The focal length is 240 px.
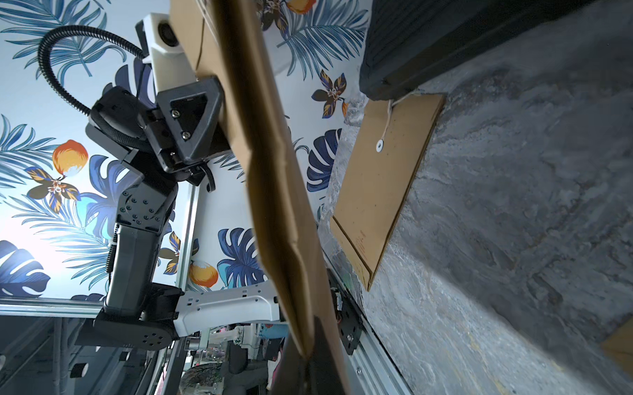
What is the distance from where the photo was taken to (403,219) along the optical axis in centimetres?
39.6

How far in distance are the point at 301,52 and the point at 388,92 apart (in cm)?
37.7

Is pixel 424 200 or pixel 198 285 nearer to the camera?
pixel 424 200

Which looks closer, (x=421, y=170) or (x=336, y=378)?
(x=336, y=378)

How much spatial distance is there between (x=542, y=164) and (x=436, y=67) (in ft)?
0.608

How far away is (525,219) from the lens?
235 mm

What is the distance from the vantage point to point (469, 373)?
0.858ft

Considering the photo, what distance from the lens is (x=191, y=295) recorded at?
1.508ft

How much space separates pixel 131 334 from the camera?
15.33 inches

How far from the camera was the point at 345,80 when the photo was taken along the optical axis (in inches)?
29.00

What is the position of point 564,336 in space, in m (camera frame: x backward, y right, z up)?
(-0.197, 0.199, -0.105)

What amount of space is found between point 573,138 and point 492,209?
0.086m

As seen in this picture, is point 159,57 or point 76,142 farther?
point 76,142

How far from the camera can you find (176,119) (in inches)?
9.43

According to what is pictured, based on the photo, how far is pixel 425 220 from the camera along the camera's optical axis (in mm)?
352

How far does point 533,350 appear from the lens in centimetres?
21.4

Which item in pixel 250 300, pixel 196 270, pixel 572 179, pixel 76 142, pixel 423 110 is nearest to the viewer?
pixel 572 179

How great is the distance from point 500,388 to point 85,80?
914 mm

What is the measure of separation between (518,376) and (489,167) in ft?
0.633

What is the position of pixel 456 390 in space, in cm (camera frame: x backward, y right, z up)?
(-27.1, 15.7, -20.3)

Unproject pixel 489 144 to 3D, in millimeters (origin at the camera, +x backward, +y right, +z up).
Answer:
(-281, 200, 58)

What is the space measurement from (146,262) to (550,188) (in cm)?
51.3

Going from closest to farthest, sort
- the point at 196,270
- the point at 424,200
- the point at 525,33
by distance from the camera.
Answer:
1. the point at 525,33
2. the point at 424,200
3. the point at 196,270
